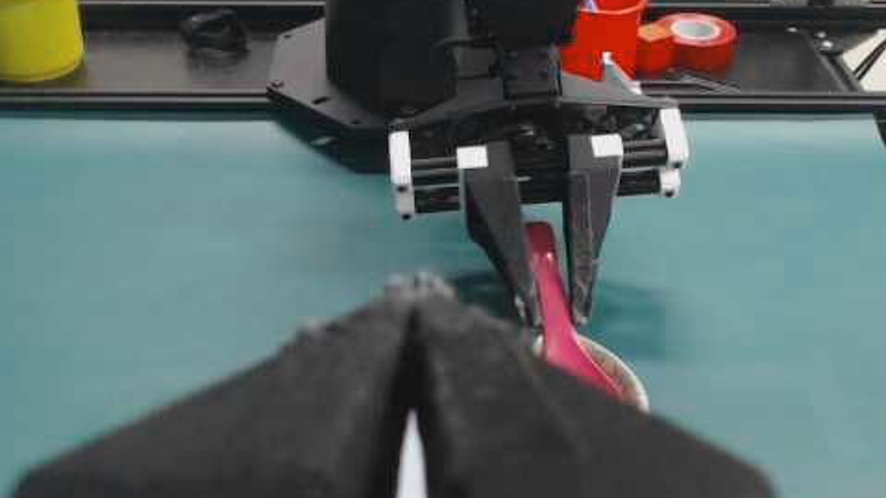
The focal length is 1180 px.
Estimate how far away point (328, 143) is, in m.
0.766
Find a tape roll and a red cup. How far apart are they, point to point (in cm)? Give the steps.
Tape roll: at (698, 34), depth ≈ 87.2 cm
Red cup: at (611, 23), depth ≈ 81.0 cm
Gap across the image ≈ 7.5 cm
Depth gap = 87.2 - 81.0 = 6.2 cm
Distance = sqrt(gap across the image^2 + depth gap^2) = sqrt(7.5^2 + 6.2^2) = 9.7 cm
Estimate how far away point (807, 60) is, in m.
0.894
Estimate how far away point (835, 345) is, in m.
0.599
